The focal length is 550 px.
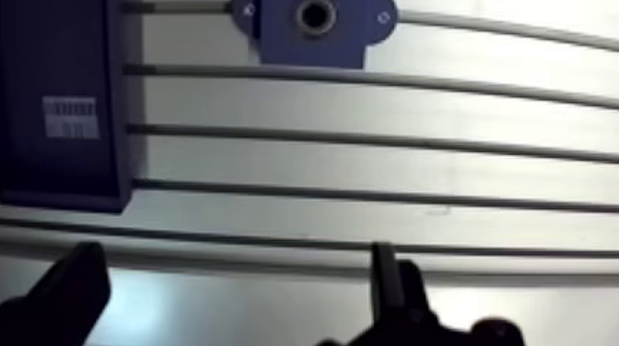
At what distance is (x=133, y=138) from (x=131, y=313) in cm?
17.9

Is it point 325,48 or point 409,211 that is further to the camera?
point 409,211

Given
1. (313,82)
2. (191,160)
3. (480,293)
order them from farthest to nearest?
1. (480,293)
2. (191,160)
3. (313,82)

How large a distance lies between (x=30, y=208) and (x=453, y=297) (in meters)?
0.404

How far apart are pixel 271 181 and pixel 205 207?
2.48 inches

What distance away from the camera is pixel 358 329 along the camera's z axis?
1.654 ft

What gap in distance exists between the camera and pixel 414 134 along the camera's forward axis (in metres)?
0.431

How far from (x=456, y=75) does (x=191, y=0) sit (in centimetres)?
20.9

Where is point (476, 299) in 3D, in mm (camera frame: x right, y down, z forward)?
(153, 116, 481)

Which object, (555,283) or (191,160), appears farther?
(555,283)

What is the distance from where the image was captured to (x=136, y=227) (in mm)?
478

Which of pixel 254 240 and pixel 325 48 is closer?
pixel 325 48

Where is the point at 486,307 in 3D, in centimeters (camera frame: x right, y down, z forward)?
(16.5, 12.6, 48.6)

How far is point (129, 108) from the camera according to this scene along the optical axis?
42.9 cm

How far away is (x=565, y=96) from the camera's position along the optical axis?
0.417 m

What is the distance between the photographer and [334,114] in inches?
16.79

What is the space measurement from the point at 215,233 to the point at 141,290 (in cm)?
9.5

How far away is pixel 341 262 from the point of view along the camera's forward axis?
0.486 m

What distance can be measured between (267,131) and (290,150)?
24 millimetres

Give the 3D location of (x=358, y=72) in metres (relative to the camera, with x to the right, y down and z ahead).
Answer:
(0.038, -0.077, 0.417)

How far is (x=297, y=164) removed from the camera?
1.463 feet

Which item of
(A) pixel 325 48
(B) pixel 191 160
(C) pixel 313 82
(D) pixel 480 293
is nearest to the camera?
(A) pixel 325 48

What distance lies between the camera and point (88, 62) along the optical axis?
1.332 feet
